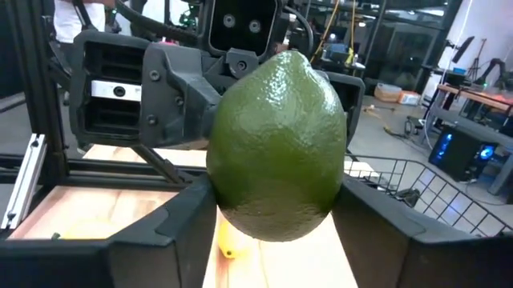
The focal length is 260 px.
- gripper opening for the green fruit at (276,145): 2 in
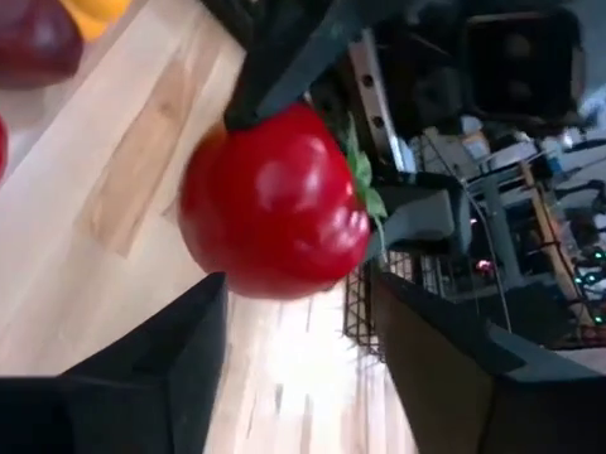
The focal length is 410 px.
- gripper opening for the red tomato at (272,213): 2 in
